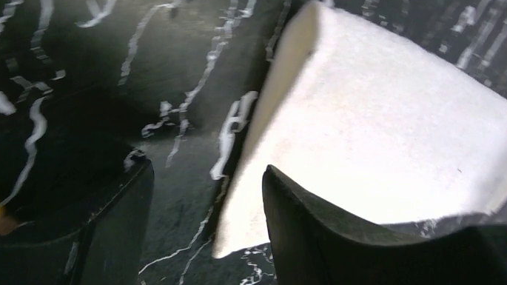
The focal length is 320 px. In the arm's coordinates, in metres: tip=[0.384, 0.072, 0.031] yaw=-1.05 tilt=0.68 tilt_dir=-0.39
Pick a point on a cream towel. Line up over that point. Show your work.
Cream towel: at (394, 137)
Where the gripper would land: (191, 155)
Offset right in the picture ≈ 0.173 m
Offset up in the picture ≈ -0.036 m (measured in the arm's xy plane; from this camera angle, the point appears above the landing spot)
Picture right, in the arm's axes = (cos(yaw), sin(yaw)) = (cos(-1.05), sin(-1.05)) = (0.498, -0.867)
Picture up, in the arm's axes = (-sin(yaw), cos(yaw)) = (0.867, 0.498)
Move = offset right * picture right + offset up * picture up = 0.173 * (0.498, -0.867) + (-0.036) * (0.867, 0.498) = (0.055, -0.168) m
Target = tip + move = (0.384, 0.072) + (0.055, -0.168) = (0.439, -0.096) m
Length of the move = sqrt(0.055^2 + (-0.168)^2) = 0.177 m
Lined up before moving (within 0.02 m)? 0.177 >= 0.02, so no
